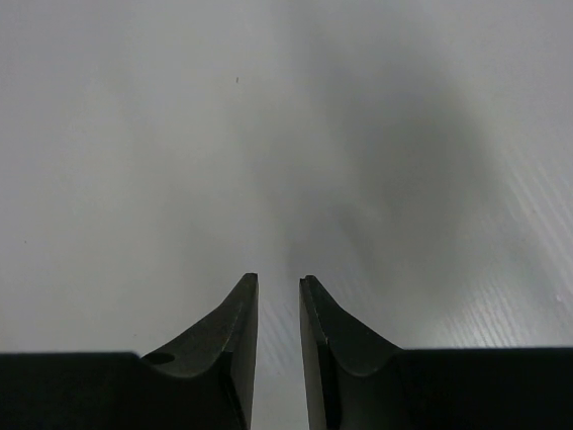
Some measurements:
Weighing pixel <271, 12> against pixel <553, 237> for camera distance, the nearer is pixel <553, 237>.
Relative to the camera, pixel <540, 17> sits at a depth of 171 mm.
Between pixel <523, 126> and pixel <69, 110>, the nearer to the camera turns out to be pixel <523, 126>.
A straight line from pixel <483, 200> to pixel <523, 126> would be 36 mm long.
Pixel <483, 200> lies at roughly 180 mm from the camera.
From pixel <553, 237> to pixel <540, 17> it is 94 mm.
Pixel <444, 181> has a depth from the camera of 185 mm.
